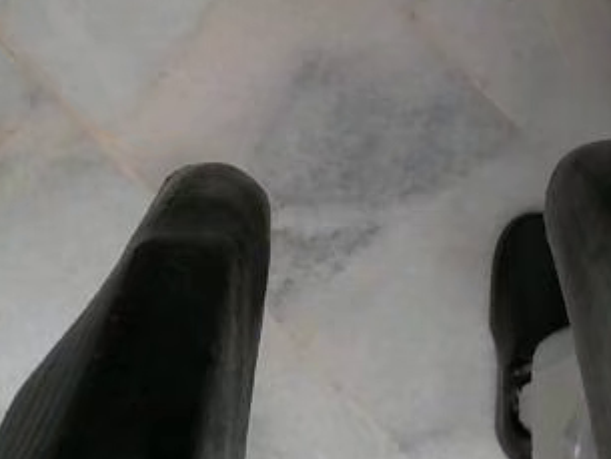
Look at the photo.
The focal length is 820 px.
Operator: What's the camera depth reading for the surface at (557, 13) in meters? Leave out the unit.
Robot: 0.617
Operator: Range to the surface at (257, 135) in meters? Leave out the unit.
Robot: 0.664
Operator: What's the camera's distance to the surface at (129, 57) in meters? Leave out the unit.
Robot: 0.678
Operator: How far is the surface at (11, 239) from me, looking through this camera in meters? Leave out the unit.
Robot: 0.712
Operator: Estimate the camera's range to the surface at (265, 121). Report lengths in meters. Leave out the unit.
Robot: 0.662
